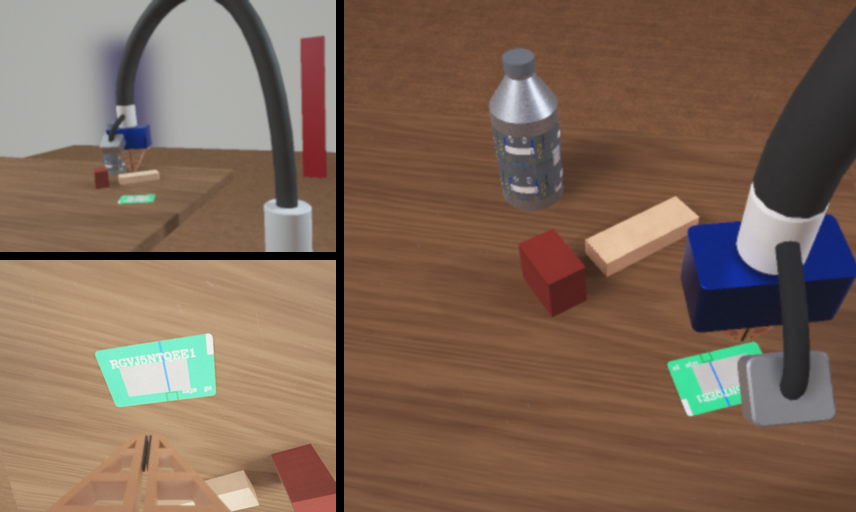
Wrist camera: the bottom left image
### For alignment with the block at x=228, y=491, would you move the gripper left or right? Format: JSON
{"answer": "right"}

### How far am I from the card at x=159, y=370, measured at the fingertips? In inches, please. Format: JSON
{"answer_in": 2.9}

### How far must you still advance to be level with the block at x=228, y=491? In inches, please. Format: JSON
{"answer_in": 2.5}

